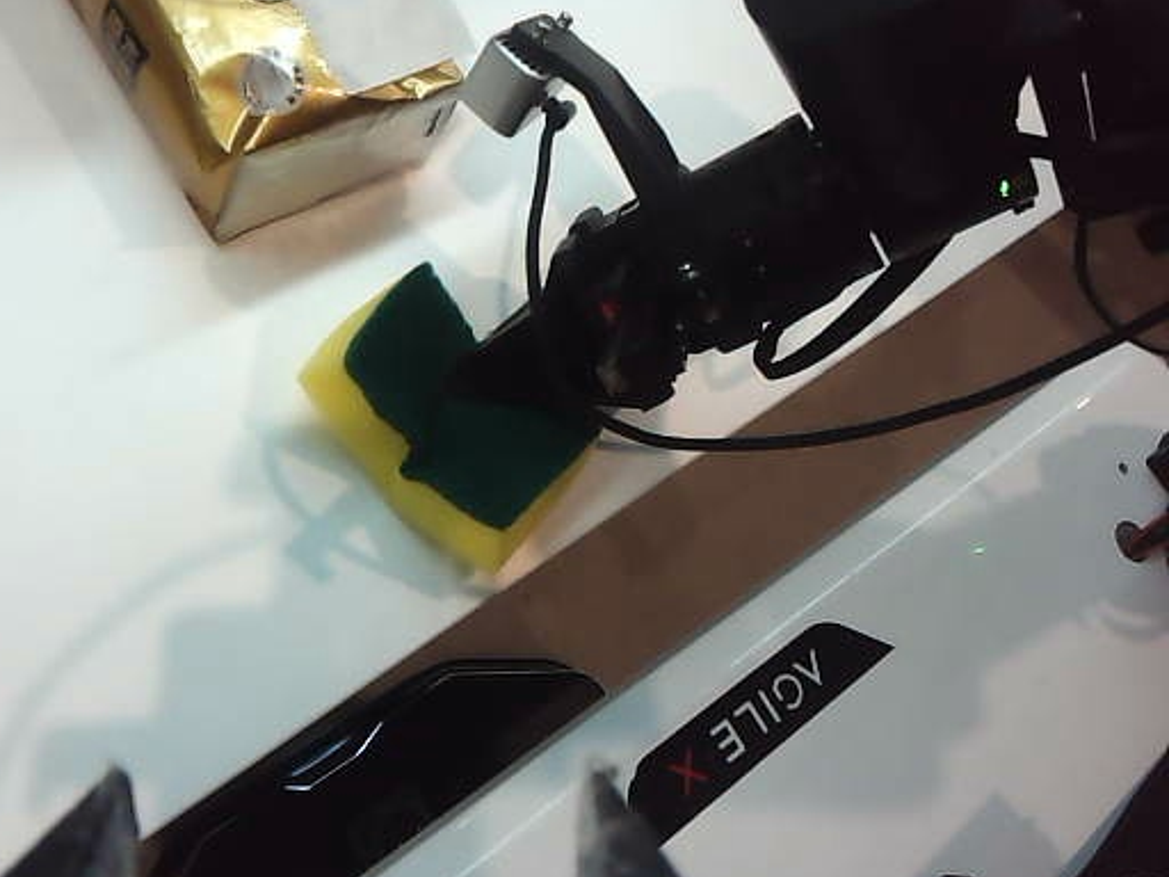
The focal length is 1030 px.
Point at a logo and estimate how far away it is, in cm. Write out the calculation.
Location: (781, 702)
Opposite edges: (731, 691), (777, 745)
Span in pixels = sqrt((777 - 731)**2 + (745 - 691)**2) = 71 px
Real span ~ 2.6 cm
Depth = focal length * real span / span in pixels = 1030 * 2.6 / 71 = 37.7 cm
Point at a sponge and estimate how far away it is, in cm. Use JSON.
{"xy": [462, 428], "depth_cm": 36.7}
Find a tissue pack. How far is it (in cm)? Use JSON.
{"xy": [231, 53], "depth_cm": 34.8}
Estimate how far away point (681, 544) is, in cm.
41.9
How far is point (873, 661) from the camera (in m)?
0.43
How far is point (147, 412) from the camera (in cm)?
36.0
